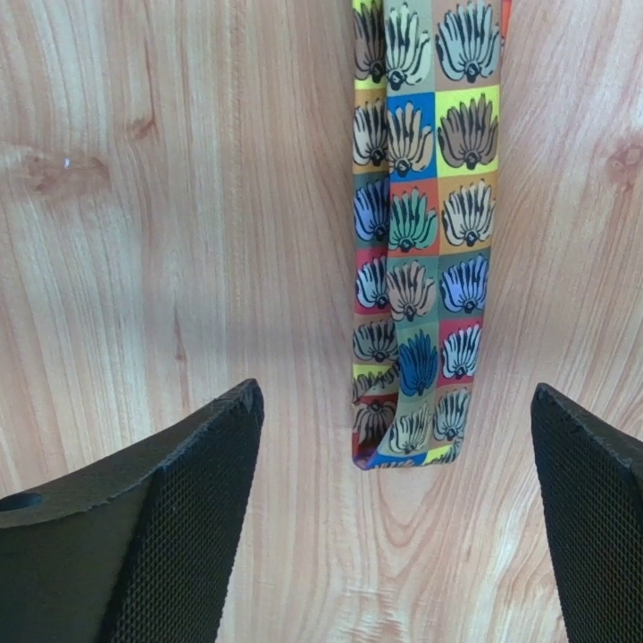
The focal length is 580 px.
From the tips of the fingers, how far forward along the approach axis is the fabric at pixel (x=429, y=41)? About 5.9 cm.
